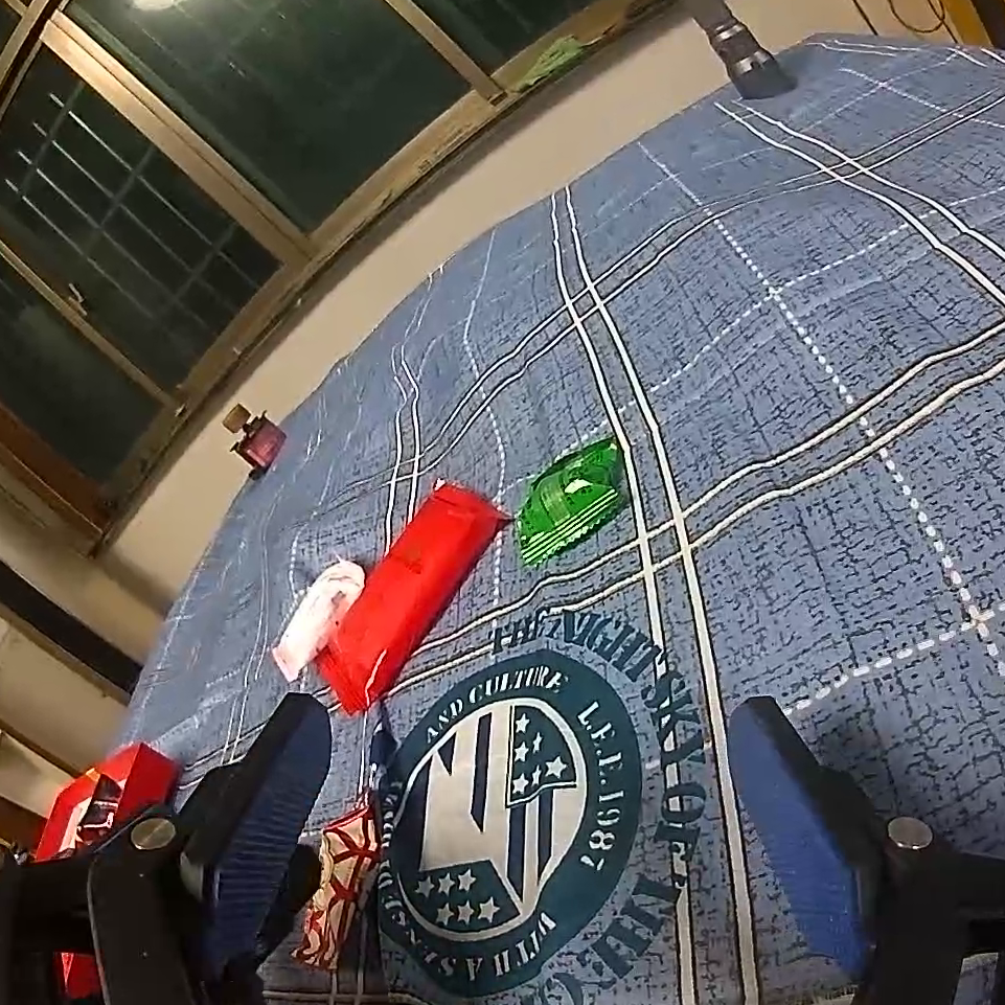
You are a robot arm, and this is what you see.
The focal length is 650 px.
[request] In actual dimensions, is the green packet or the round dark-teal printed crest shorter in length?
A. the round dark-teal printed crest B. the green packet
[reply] B. the green packet
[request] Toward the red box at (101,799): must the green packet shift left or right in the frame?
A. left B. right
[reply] A. left
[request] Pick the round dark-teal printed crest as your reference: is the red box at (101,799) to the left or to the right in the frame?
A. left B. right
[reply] A. left
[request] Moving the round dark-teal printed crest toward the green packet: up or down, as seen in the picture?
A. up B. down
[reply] A. up
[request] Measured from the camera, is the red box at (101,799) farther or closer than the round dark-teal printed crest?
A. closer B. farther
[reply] B. farther
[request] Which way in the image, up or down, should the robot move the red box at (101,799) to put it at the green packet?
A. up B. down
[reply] A. up
